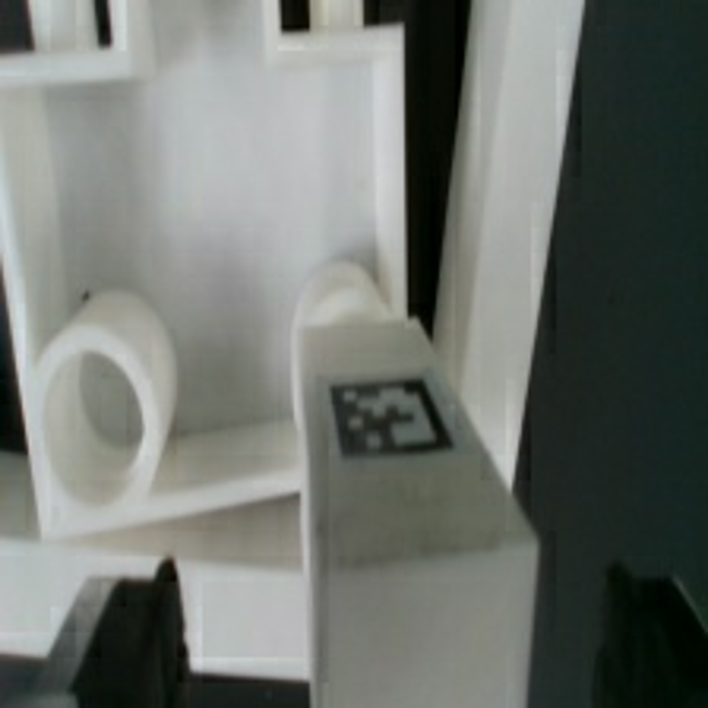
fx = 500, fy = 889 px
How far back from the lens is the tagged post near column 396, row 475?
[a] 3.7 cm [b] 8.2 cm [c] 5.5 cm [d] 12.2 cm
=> b
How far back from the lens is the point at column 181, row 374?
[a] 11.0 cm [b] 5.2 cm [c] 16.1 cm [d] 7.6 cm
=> c
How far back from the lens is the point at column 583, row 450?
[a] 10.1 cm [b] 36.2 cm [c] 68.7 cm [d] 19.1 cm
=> d
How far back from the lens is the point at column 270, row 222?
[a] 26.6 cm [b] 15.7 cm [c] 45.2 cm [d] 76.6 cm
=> b
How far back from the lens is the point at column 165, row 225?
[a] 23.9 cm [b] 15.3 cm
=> b
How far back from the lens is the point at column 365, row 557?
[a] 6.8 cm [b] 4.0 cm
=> a
